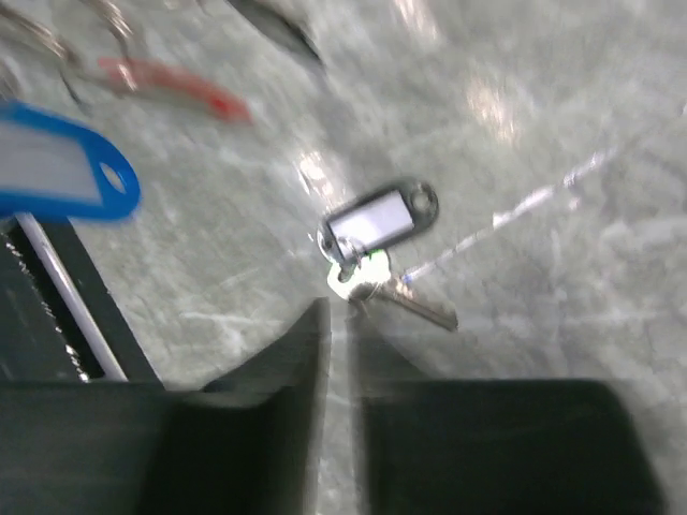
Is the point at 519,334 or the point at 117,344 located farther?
the point at 117,344

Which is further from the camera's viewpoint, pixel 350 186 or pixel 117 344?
pixel 117 344

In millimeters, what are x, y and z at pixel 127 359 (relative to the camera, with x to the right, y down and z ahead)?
(-112, 52, 210)

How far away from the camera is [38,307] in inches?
8.75

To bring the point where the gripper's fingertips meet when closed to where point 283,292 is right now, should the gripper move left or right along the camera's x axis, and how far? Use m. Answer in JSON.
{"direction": "left", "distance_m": 0.023}

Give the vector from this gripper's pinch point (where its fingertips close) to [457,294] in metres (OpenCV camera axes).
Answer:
(0.045, -0.004, 0.008)

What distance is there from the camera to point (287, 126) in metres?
0.171

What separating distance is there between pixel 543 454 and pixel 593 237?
5.21 inches

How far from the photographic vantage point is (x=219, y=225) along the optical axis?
0.606ft

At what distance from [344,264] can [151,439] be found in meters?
0.139

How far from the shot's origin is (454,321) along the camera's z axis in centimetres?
15.8

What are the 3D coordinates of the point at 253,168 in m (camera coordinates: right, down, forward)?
(-0.041, -0.036, 0.177)

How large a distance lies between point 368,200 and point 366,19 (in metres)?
0.067

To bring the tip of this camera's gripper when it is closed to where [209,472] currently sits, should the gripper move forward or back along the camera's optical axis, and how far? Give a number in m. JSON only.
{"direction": "back", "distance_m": 0.110}

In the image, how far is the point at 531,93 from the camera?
143 millimetres

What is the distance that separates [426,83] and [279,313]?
10.9 centimetres

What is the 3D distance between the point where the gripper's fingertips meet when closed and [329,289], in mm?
24

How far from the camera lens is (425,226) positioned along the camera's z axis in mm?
158

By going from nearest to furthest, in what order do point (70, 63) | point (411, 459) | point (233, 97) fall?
point (411, 459), point (233, 97), point (70, 63)

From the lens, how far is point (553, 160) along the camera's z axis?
143 mm

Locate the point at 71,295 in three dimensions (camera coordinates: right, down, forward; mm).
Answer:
(-145, 21, 217)

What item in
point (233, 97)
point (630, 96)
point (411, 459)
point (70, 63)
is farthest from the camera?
point (70, 63)

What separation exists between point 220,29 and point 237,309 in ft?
0.391

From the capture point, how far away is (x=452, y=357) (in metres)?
0.160

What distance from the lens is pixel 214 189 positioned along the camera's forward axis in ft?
0.603

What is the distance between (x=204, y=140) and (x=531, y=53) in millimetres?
133

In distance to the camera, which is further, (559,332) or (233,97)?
(233,97)
